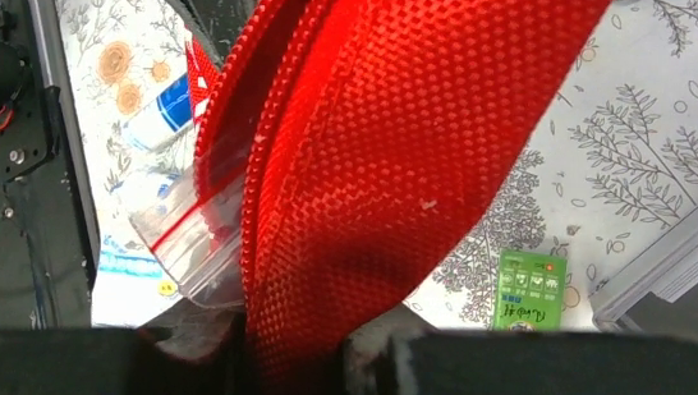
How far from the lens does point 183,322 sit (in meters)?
0.079

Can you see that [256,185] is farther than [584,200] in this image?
No

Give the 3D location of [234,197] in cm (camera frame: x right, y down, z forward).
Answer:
(-1.9, 0.0, 8.8)

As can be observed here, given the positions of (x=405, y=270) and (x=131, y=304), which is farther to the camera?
(x=131, y=304)

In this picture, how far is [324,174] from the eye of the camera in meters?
0.070

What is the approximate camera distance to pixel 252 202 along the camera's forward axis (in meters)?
0.076

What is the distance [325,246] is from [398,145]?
0.66 inches

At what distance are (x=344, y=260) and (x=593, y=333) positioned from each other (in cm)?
4.2

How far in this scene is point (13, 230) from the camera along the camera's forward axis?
0.491 meters

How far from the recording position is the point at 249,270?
79mm

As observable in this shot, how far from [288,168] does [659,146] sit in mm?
303

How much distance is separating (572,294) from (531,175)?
0.070m

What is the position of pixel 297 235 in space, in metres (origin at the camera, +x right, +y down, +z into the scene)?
(-0.007, 0.005, 0.073)

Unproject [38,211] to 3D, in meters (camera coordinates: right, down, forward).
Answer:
(-0.284, 0.014, 0.482)

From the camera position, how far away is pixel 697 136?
0.309 m

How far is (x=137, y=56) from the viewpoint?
18.13 inches

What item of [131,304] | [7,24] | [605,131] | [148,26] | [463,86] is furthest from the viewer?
[7,24]

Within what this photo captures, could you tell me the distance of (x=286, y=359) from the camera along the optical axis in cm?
8.0

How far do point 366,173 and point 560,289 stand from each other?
26.9cm

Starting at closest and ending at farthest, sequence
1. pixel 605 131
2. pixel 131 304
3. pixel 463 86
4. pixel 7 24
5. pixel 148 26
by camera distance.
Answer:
1. pixel 463 86
2. pixel 605 131
3. pixel 131 304
4. pixel 148 26
5. pixel 7 24

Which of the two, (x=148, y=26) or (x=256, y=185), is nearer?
(x=256, y=185)

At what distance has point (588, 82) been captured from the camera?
1.084 ft

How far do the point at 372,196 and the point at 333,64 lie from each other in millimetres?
17
